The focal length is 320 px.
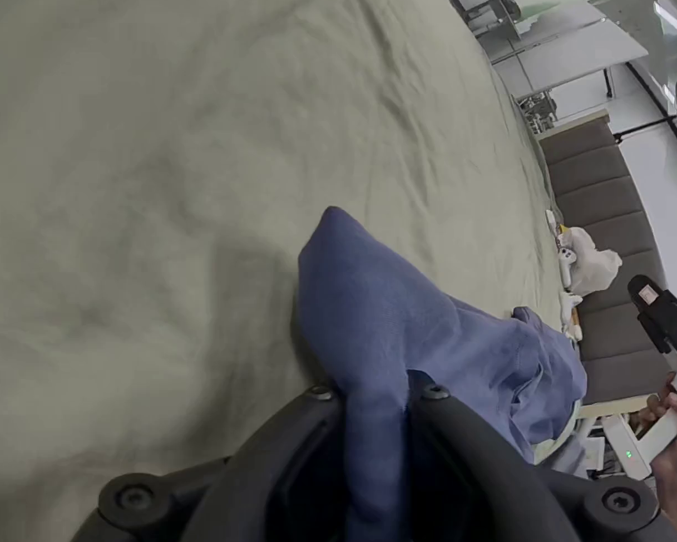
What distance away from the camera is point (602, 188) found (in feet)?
2.843

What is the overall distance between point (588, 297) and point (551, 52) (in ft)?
9.470

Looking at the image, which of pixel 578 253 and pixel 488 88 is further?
pixel 578 253

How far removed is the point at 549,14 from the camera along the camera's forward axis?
226.7cm

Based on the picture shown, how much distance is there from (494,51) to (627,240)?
329.4 cm

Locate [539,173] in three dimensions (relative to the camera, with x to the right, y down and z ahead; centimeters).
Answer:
(56.4, -26.8, 73.7)

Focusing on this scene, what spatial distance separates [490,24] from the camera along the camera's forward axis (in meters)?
2.750

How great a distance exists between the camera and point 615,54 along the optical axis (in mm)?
1519

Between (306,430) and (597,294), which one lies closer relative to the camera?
(306,430)

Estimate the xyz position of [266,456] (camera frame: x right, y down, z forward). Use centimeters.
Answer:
(-1.8, 4.3, 6.6)

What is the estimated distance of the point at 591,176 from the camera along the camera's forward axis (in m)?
0.909

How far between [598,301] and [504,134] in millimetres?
771

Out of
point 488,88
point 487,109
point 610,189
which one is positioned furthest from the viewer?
point 610,189

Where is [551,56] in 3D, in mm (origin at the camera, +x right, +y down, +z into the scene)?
(2047, -2093, 2099)

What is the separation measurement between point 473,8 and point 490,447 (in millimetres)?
5077

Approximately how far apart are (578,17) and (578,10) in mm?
194

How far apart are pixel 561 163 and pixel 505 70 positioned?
2.382 meters

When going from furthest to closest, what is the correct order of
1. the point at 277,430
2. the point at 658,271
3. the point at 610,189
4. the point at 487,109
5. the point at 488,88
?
1. the point at 610,189
2. the point at 658,271
3. the point at 488,88
4. the point at 487,109
5. the point at 277,430

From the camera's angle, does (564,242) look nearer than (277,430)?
No

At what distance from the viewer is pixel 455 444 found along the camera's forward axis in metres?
0.067

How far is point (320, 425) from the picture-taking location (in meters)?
0.079

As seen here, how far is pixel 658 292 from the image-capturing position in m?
0.266

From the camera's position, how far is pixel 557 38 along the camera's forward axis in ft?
6.918
